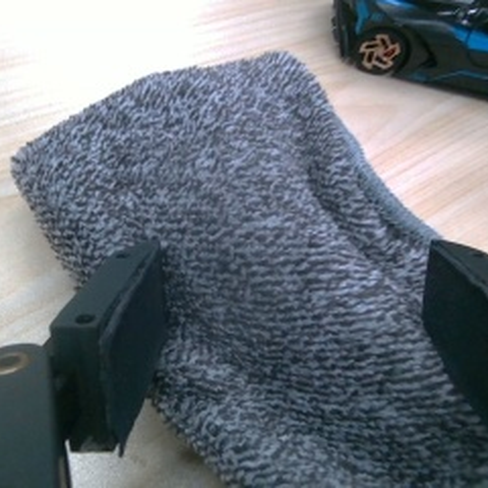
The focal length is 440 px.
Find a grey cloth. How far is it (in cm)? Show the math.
Position in the image: (210, 163)
Opposite edges: (152, 394), (418, 220)
Size in pixels = √((418 - 152)² + (394 - 220)²) = 318 px
Actual size ≈ 7.9 cm
Depth = focal length × actual size / size in pixels = 440 × 7.9 / 318 = 10.9 cm
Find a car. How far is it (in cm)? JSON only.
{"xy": [482, 47], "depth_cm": 18.3}
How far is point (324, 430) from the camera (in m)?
0.09
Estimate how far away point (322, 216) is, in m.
0.10
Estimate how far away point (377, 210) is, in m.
0.12
